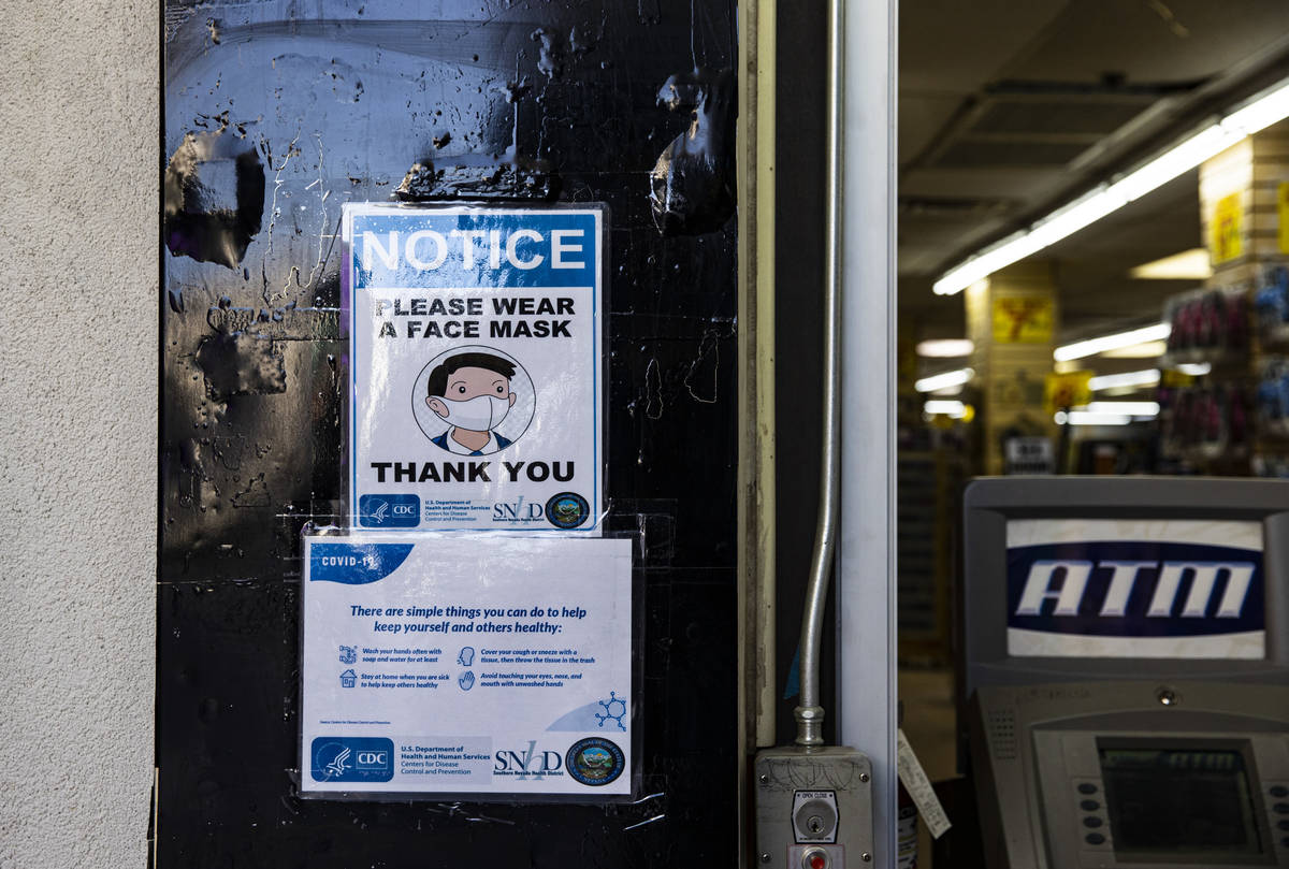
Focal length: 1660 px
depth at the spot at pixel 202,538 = 1.69 meters
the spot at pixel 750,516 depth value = 1.72 meters
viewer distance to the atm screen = 1.93 meters
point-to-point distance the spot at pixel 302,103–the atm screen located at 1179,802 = 1.26 meters
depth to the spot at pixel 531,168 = 1.70 meters
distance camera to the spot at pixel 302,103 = 1.70 meters
